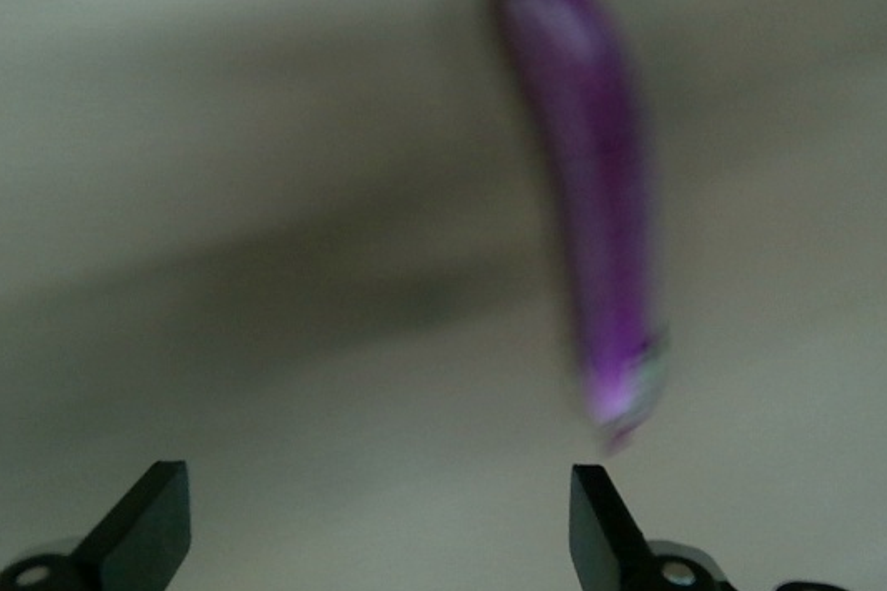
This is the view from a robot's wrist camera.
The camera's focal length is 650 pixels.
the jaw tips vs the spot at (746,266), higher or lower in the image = Lower.
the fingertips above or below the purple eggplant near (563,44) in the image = Below.
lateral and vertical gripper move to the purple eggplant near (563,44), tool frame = Right: 60 mm and up: 124 mm.
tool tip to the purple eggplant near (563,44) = 157 mm.
